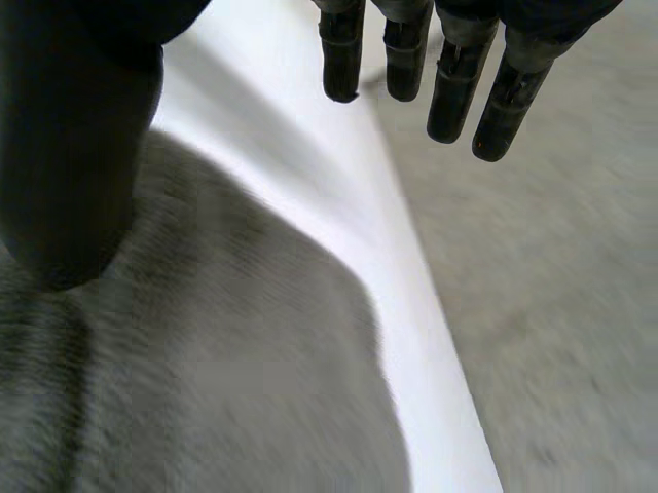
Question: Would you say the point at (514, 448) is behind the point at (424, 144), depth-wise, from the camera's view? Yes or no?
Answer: no

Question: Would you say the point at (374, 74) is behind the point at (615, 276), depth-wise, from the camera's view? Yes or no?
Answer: yes

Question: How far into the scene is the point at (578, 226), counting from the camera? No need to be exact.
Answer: 615mm

